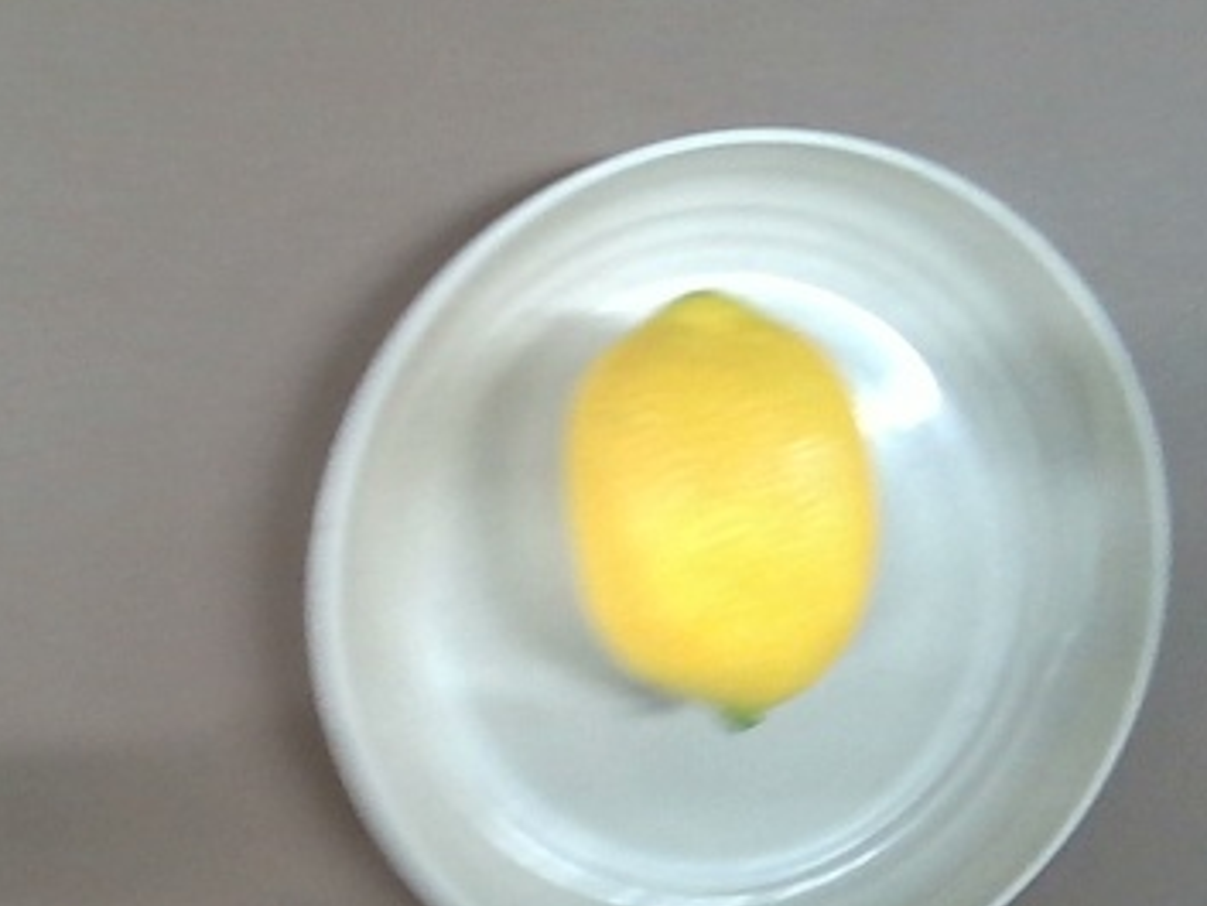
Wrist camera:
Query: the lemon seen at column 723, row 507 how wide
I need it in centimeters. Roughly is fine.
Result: about 6 cm
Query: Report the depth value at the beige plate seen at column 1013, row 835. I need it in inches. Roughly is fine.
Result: about 12 in
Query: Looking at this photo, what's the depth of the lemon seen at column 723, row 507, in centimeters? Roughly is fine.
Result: about 24 cm
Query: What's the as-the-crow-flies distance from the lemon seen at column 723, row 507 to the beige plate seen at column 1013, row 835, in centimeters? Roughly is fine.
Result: about 13 cm
